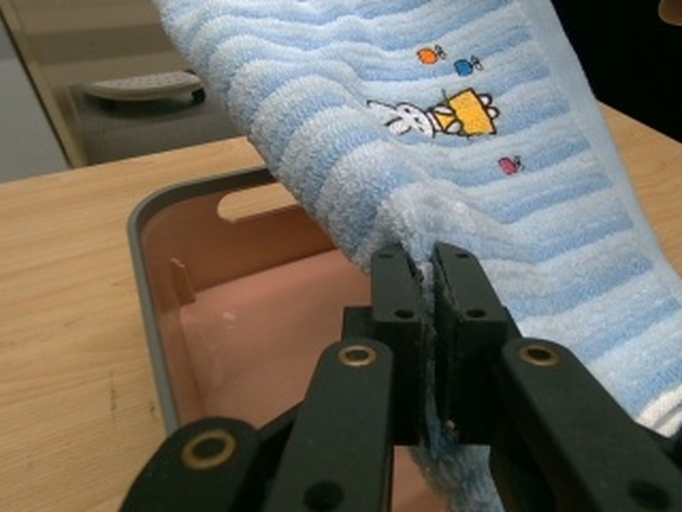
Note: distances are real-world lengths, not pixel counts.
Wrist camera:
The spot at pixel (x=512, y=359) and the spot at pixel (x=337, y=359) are 0.026 metres apart.
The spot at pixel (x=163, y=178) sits 0.468 metres from the camera.
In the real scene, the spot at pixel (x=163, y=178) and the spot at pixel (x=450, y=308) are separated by 0.440 metres, point to point.
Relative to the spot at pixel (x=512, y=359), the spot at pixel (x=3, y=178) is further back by 1.232 metres.
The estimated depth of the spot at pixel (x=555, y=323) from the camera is 0.145 metres.
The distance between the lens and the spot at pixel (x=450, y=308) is 0.083 metres.
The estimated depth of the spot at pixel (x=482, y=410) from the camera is 0.080 metres.
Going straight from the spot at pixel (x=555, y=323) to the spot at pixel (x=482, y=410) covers 0.078 metres.
